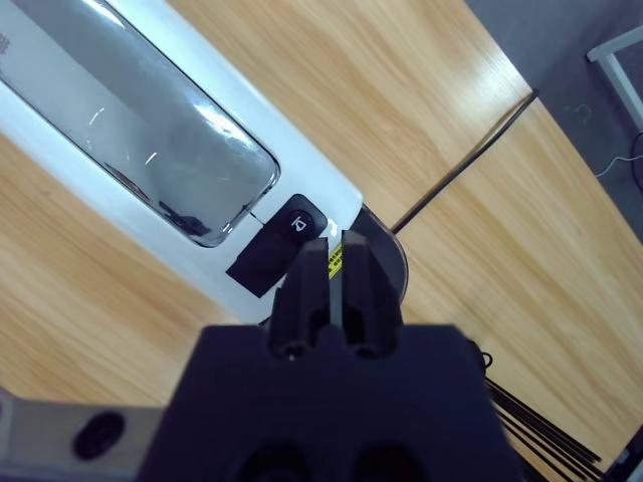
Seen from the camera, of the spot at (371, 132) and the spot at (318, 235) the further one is the spot at (371, 132).
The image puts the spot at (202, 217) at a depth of 0.126 m.
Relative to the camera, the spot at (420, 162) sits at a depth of 0.370 m.
